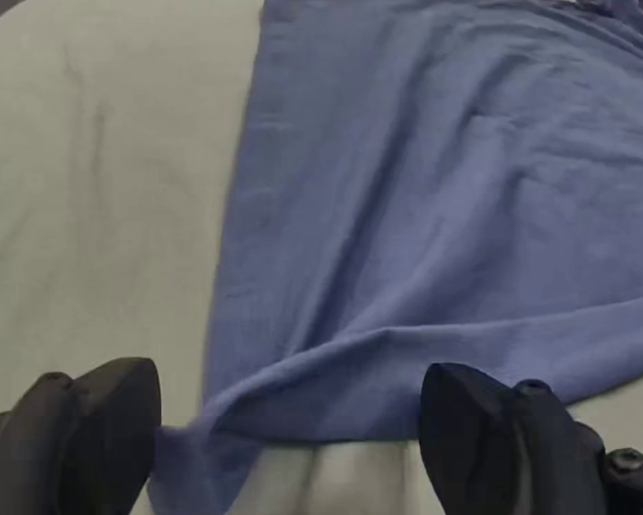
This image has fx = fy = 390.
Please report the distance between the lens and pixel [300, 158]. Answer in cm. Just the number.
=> 22.1
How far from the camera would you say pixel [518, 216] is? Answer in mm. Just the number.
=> 195
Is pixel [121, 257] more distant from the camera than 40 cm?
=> No
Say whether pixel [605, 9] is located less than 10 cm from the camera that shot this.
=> No
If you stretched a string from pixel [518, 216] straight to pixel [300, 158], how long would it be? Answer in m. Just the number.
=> 0.126
